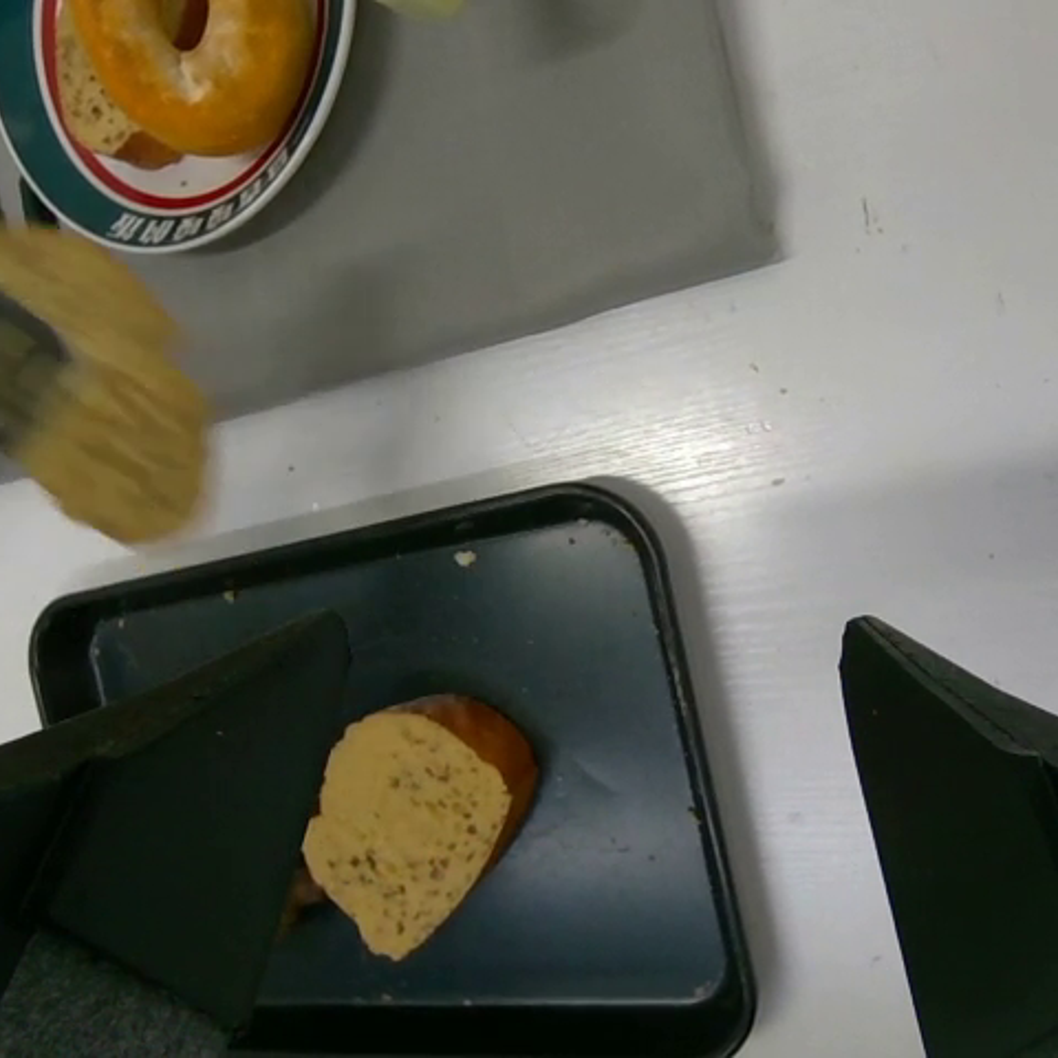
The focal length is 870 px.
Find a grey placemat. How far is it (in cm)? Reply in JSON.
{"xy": [527, 166], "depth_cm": 33.3}
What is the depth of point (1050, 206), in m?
0.29
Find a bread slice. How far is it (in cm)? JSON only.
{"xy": [430, 781], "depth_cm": 36.1}
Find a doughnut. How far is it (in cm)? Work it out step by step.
Pixel: (219, 98)
Endpoints: (100, 78), (305, 78)
Size in pixels = 305 - 100 = 205 px
Physical size ≈ 7.5 cm
Distance from the camera = focal length × physical size / size in pixels = 870 × 7.5 / 205 = 31.8 cm
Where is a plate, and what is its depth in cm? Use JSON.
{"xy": [190, 203], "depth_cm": 37.8}
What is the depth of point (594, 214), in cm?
32.6
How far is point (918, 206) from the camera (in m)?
0.30
